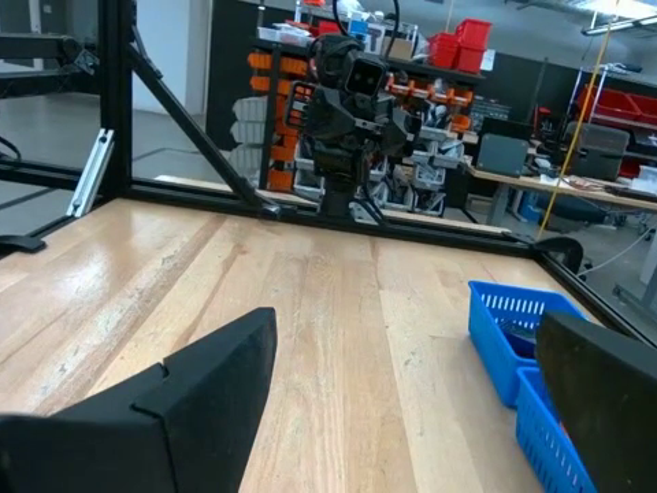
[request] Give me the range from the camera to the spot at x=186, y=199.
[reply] Approximately 29.7 in.
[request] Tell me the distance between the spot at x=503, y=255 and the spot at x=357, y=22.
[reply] Approximately 76.9 in.
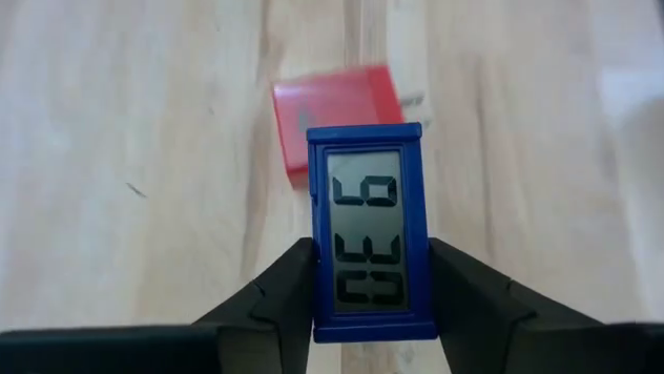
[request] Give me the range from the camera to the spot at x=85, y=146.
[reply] Approximately 7.0 in.
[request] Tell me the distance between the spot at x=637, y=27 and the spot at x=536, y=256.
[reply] Approximately 6.1 in.
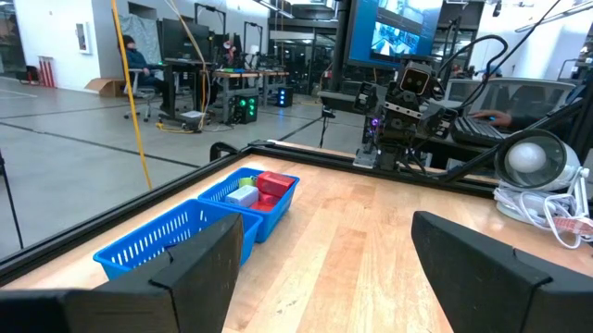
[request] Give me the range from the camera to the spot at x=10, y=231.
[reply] Approximately 68.3 in.
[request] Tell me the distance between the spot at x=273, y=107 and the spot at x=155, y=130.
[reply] Approximately 88.3 in.
